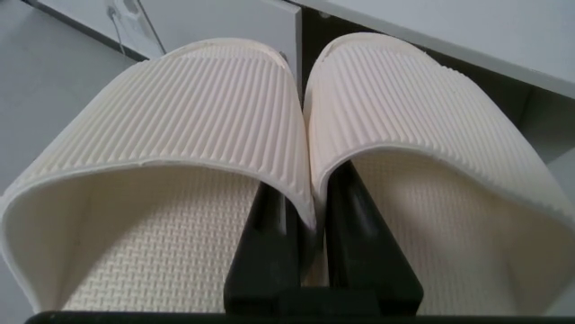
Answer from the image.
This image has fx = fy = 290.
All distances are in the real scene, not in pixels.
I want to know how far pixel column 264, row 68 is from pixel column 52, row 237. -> approx. 13.9 centimetres
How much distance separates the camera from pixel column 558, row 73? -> approx. 24.3 centimetres
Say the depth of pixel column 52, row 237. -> approx. 14.0 centimetres
